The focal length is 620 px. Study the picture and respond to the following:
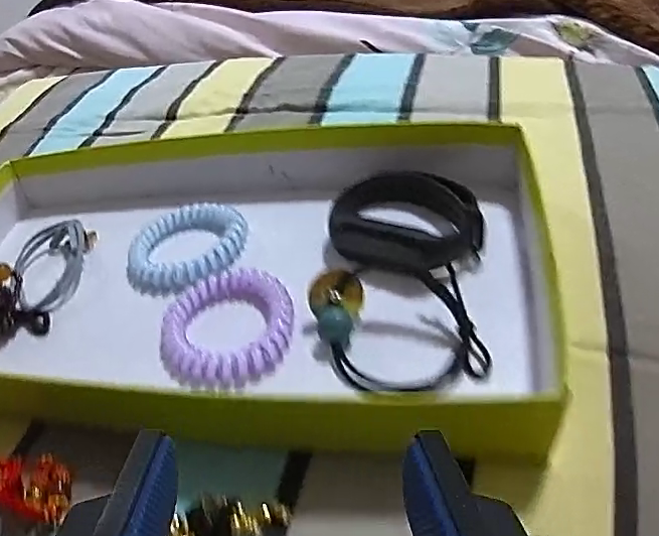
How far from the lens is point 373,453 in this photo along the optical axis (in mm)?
185

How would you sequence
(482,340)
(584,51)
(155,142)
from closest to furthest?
(482,340) → (155,142) → (584,51)

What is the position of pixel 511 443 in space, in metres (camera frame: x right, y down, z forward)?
(0.054, 0.051, 0.172)

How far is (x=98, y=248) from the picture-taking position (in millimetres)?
288

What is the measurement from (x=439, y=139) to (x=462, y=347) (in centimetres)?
10.8

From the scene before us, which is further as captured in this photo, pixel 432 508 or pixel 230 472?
pixel 230 472

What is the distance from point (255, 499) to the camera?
0.180 m

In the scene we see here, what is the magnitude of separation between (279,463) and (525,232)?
139 millimetres

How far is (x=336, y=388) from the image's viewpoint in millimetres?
207

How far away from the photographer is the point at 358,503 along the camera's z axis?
175 millimetres

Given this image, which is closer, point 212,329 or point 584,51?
point 212,329

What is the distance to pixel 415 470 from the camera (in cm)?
10.7

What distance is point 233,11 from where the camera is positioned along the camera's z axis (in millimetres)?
627

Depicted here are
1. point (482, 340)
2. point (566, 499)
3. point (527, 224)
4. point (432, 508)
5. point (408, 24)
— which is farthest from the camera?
point (408, 24)

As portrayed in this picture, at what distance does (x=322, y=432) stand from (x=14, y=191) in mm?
245

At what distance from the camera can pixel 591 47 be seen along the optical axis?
50.0cm

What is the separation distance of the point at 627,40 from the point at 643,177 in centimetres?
28.4

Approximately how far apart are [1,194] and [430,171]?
0.758ft

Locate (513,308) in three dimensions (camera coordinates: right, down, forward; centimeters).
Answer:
(6.9, 1.5, 22.5)

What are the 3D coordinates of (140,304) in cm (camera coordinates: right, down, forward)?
(-7.9, 1.5, 25.2)

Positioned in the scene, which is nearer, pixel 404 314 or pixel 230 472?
pixel 230 472

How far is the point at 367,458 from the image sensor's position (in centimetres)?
18.6

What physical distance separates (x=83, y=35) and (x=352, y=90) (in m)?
0.460
